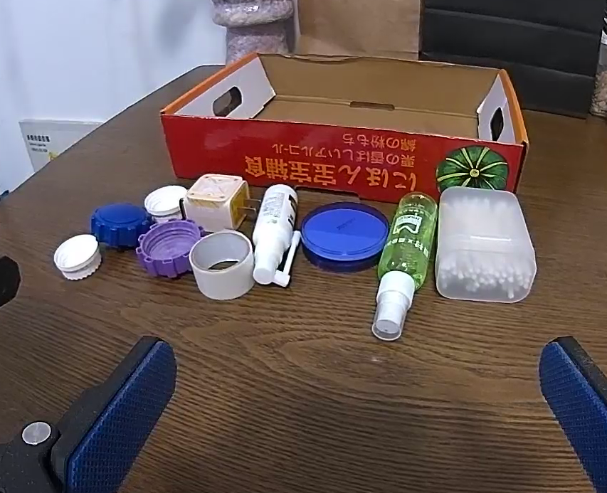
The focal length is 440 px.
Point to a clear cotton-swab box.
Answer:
[483,255]

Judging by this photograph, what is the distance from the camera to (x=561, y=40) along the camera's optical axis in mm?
462

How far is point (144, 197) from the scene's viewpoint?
408 mm

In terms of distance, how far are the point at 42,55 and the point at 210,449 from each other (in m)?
1.149

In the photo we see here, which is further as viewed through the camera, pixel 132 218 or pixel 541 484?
pixel 132 218

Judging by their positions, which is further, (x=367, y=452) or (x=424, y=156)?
(x=424, y=156)

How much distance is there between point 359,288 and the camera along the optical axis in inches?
11.60

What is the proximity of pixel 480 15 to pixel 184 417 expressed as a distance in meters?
0.567

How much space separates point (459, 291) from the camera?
0.271 m

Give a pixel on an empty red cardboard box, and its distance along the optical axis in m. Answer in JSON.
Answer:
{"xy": [344, 163], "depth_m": 0.358}

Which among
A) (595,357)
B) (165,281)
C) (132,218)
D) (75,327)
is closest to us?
(595,357)

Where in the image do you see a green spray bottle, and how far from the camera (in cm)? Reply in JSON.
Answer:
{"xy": [405, 255], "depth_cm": 27.4}

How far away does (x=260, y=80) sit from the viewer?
1.806 feet

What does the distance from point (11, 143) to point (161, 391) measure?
4.916ft

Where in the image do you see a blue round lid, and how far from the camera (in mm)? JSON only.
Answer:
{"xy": [346, 234], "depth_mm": 318}

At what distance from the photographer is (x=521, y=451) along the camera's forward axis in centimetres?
18.8

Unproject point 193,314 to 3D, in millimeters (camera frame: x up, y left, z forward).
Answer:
(-46, 74, 286)

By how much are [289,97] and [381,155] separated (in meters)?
0.277

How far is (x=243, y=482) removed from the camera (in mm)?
195

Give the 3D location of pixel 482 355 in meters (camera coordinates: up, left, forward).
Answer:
(-0.067, -0.105, 0.240)

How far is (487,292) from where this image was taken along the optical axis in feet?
0.871
